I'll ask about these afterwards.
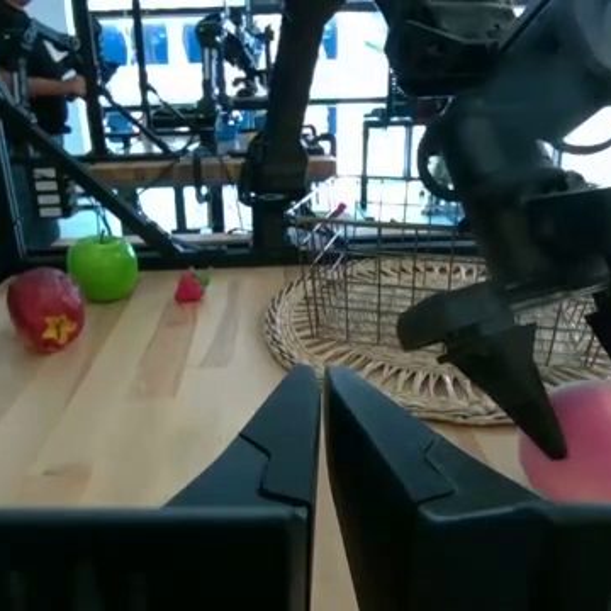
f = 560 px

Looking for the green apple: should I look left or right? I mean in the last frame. Left
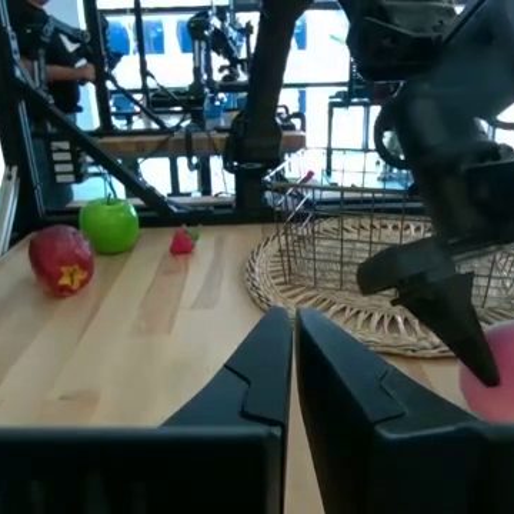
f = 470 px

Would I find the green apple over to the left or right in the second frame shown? Left
